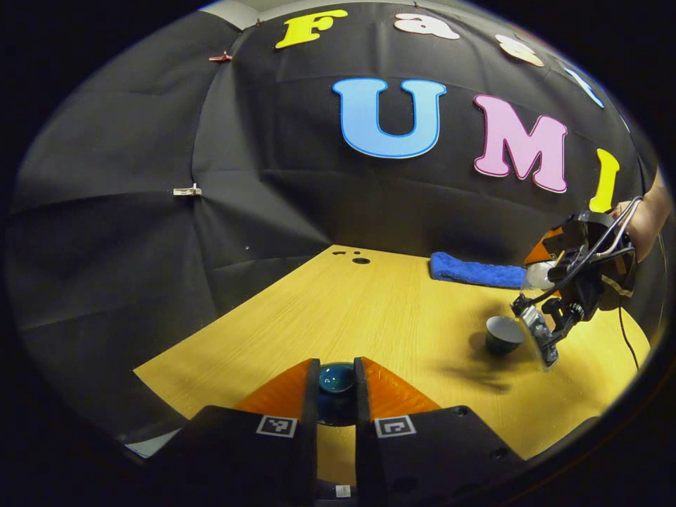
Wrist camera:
Estimate how far from the lens the surface at (186, 153) is. Answer: roughly 52.1 centimetres
Estimate how far from the lens the surface at (316, 232) is. Answer: roughly 87.1 centimetres
Estimate how far from the lens the surface at (145, 289) is. Answer: roughly 48.8 centimetres
Estimate how far from the lens the surface at (395, 260) is. Answer: roughly 78.3 centimetres
